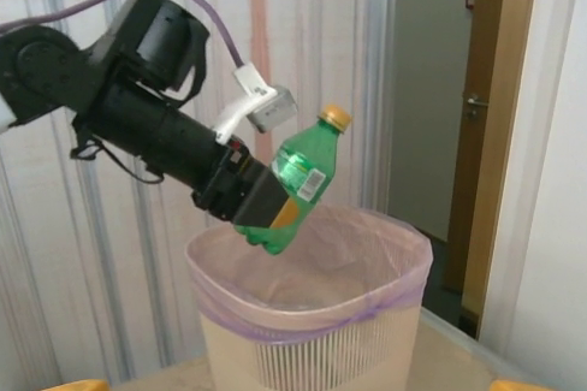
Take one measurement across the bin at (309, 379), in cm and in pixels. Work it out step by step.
Physical span: about 24.9 cm
Edge pixels: (212, 377), (416, 334)
Apparent span = sqrt((416 - 212)^2 + (377 - 334)^2) = 208 px
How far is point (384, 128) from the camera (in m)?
0.94
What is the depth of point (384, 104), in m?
0.92
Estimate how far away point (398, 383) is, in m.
0.56
